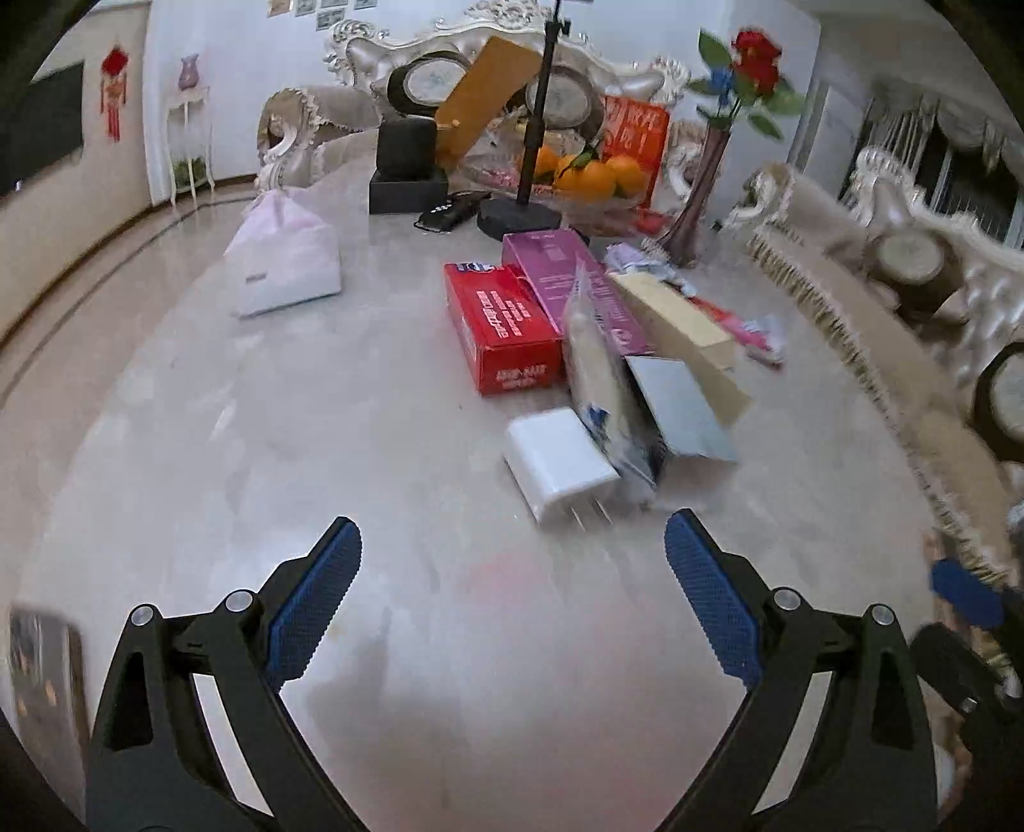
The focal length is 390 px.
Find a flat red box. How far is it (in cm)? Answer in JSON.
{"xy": [502, 330], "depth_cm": 21.0}
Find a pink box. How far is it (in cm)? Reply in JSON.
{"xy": [562, 276], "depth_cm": 24.7}
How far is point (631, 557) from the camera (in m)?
0.166
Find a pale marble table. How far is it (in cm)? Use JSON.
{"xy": [256, 416], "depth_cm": 18.6}
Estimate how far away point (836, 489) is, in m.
0.213
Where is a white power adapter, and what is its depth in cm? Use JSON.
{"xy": [559, 464], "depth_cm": 16.3}
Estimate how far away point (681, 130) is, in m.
0.980
